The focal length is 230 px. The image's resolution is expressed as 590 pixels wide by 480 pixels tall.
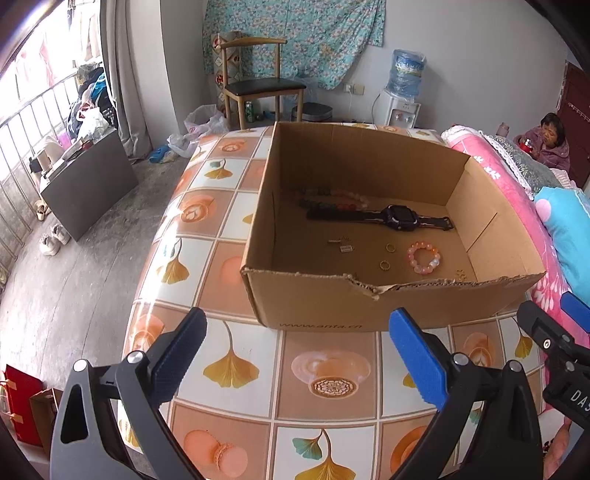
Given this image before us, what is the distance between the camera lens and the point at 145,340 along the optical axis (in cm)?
18.7

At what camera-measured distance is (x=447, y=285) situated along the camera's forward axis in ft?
0.396

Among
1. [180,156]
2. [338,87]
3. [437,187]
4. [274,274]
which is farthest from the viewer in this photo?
[338,87]

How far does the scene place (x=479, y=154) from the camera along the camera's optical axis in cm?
43.6

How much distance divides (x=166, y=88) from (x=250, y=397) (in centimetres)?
156.4

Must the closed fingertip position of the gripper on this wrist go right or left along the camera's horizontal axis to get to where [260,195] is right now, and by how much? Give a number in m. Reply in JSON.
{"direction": "left", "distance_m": 0.024}

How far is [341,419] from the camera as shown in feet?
0.512

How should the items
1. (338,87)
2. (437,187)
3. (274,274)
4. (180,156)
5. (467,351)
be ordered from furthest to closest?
1. (338,87)
2. (180,156)
3. (437,187)
4. (467,351)
5. (274,274)

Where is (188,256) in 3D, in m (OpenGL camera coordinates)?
(-0.129, -0.009, -0.255)

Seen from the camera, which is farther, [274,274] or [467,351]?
[467,351]

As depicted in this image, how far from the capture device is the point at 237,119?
1482 millimetres

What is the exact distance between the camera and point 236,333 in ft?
0.669

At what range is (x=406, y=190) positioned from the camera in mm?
314

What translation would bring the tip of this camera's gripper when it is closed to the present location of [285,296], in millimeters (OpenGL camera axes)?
(-6, 4, -11)

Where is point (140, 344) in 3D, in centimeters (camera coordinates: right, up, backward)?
(-16.5, -10.2, -18.5)

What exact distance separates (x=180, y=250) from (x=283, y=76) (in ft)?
5.575

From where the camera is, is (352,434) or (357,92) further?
(357,92)

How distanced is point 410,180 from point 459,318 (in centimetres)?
20.9

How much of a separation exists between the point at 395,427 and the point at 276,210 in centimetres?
26.5

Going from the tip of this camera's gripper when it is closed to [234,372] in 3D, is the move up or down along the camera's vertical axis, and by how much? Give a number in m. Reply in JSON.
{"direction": "down", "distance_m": 0.078}

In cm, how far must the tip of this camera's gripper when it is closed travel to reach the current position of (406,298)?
7.4

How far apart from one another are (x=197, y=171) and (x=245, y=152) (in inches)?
3.93

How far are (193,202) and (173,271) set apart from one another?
12.2 cm

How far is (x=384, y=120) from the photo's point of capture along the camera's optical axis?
1.423 m

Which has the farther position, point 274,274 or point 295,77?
point 295,77

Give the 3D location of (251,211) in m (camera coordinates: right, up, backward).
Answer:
(-0.060, 0.051, -0.305)

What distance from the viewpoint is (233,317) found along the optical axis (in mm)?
214
